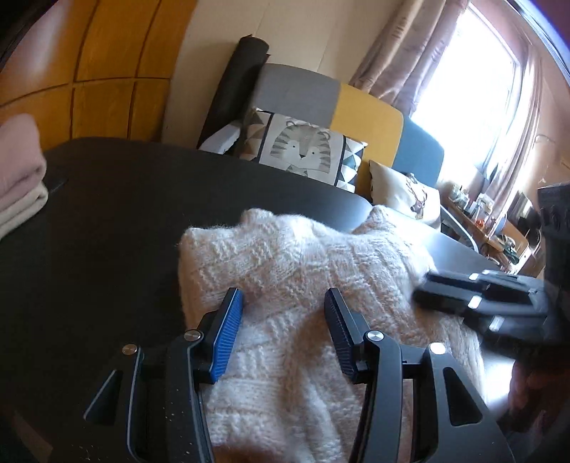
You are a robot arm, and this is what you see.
Prompt: what is distance between the white knitted sweater at (303, 285) and the dark worktop at (106, 213)
I need it in cm. Format: JSON
Response: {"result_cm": 24.5}

Prompt: What's the distance to the dark worktop at (106, 213) from the camera position in cm? Format: JSON
Response: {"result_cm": 20.3}

Prompt: Need the closer of point (255, 230) and the white knitted sweater at (303, 285) to the camera. Format: JSON
Response: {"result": "white knitted sweater at (303, 285)"}

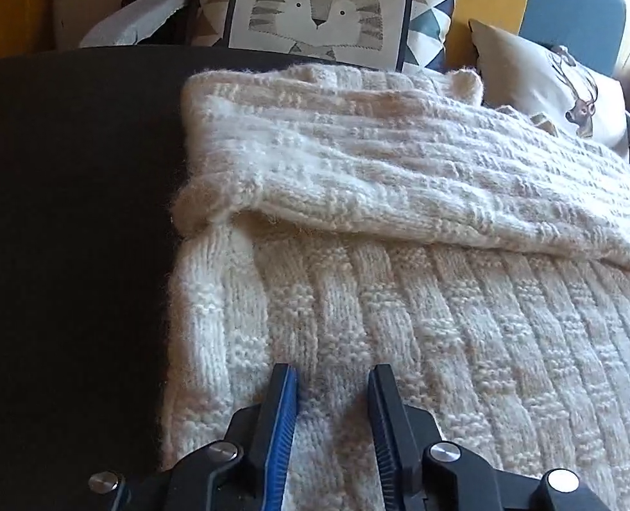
Prompt: what is distance between point (340, 312) and the tiger cushion at (315, 9)
I need it in cm. Format: JSON
Response: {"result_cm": 66.9}

Prompt: What's the distance to the tiger cushion at (315, 9) from the camera position in cm? Format: JSON
Response: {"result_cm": 61.1}

Prompt: Need the closer of point (529, 62) and point (500, 449) to the camera. Format: JSON
Response: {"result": "point (500, 449)"}

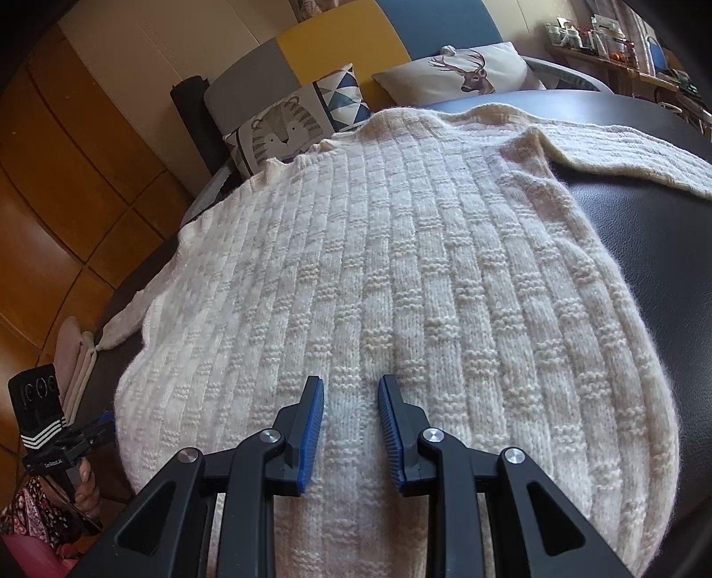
Prompt: what is distance between point (455, 192) and point (266, 404)
I need it in cm. Format: JSON
Response: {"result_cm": 18.7}

Prompt: What's the distance to point (266, 404) from the camera position in cm? Format: JSON
Response: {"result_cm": 13.9}

Prompt: Need the closer of point (455, 192) and point (223, 208) to the camera. Format: JSON
Response: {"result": "point (455, 192)"}

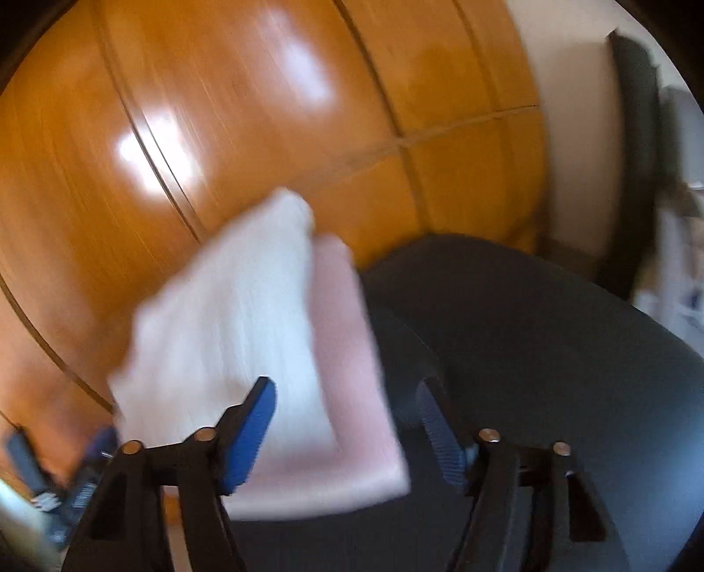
Prompt: what is distance between the seat at (550, 352) and point (251, 419)
I need it in cm. Format: JSON
Response: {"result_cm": 35.5}

Prompt: What's the distance to point (513, 288) from the camera position in cm? Format: JSON
Response: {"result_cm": 37.7}

Prompt: Need the closer of point (434, 220) and the seat at (550, 352) to the camera. Format: JSON
Response: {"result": "seat at (550, 352)"}

